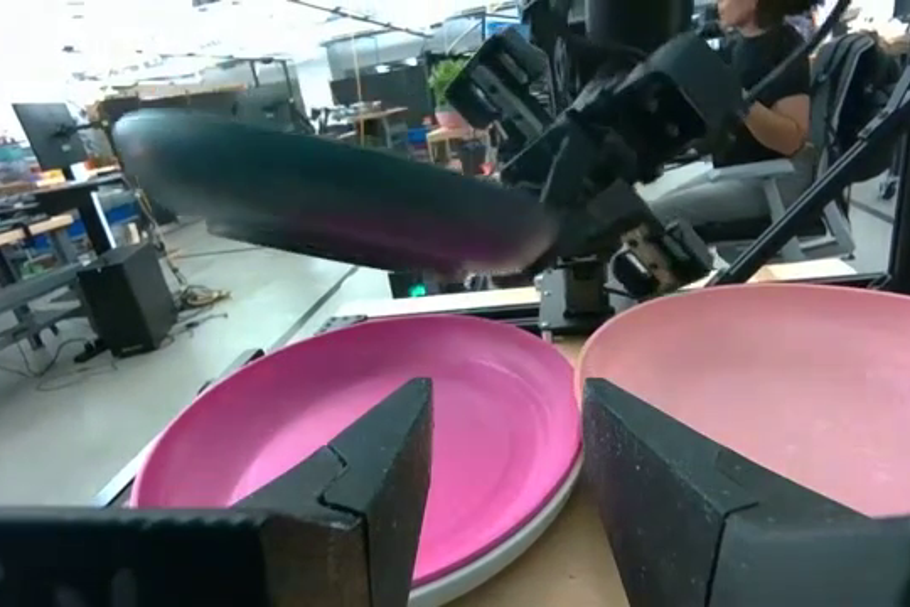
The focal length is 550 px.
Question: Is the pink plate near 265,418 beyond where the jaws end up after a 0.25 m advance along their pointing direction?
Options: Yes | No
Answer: No

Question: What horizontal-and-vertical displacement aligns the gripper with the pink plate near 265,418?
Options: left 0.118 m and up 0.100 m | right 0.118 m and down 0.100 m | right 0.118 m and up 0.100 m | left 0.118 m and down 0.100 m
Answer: left 0.118 m and down 0.100 m

